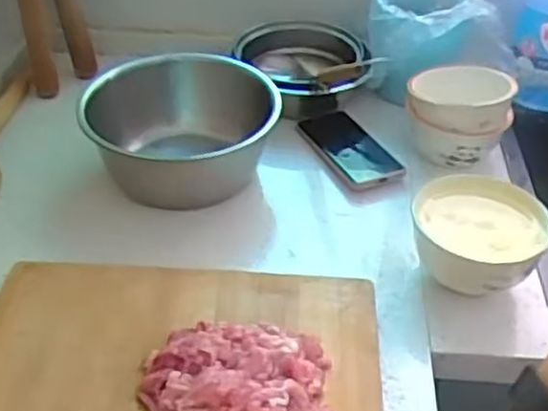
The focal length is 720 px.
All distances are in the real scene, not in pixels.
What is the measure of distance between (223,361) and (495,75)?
523 mm

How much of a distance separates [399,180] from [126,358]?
0.395m

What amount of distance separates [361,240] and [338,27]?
0.353 meters

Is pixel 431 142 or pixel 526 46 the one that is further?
pixel 526 46

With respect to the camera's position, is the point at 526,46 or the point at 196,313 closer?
the point at 196,313

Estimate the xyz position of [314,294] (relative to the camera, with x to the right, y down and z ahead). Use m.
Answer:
(0.040, 0.088, 0.708)

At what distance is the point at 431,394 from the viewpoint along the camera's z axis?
25.49 inches

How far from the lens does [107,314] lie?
67.6 cm

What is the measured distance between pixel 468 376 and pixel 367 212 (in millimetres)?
222

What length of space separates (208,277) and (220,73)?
0.283 meters

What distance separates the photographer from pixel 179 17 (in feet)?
3.368

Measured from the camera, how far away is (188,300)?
0.696 m

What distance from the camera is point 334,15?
3.289ft

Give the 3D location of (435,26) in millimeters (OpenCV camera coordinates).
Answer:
(201, -223, 885)

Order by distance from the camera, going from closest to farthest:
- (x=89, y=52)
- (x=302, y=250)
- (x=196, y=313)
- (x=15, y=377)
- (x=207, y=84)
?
1. (x=15, y=377)
2. (x=196, y=313)
3. (x=302, y=250)
4. (x=207, y=84)
5. (x=89, y=52)

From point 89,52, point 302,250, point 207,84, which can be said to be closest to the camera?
point 302,250

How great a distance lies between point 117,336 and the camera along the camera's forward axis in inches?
26.01

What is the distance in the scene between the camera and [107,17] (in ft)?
3.377

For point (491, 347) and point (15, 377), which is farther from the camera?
point (491, 347)

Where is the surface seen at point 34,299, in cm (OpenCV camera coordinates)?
(-22.4, 8.8, 68.1)

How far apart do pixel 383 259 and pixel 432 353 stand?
0.129 meters

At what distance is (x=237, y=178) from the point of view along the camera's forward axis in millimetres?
823

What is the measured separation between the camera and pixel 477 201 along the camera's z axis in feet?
2.535
